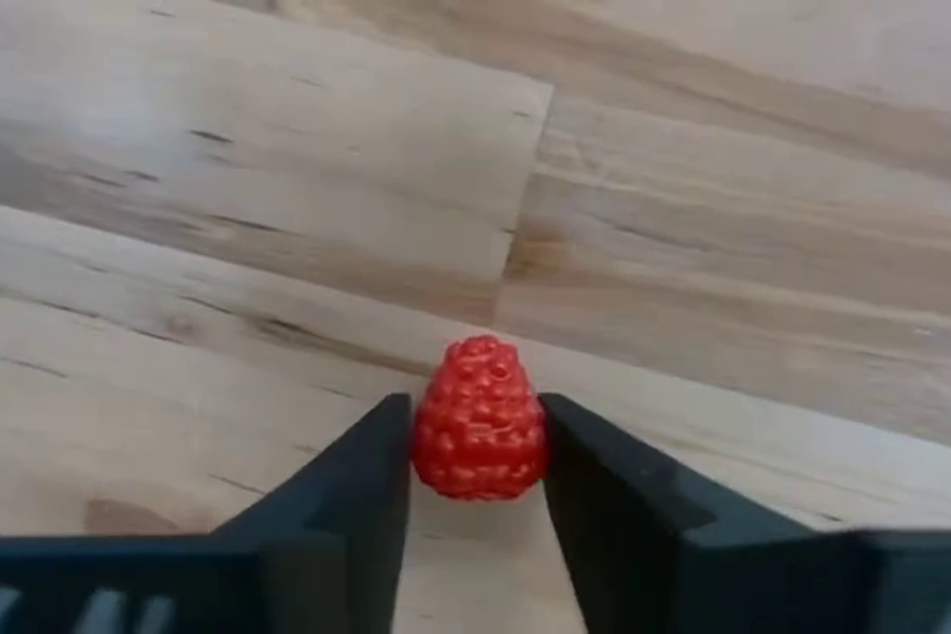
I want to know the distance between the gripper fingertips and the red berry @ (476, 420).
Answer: 22 millimeters.
